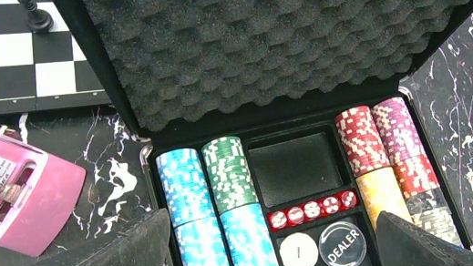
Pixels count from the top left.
TCP advance needed to reach the black-and-white chessboard @ (41, 71):
0.223 m
the black-and-white chessboard @ (41, 71) lateral offset relative to the gripper:
Left: 0.233 m
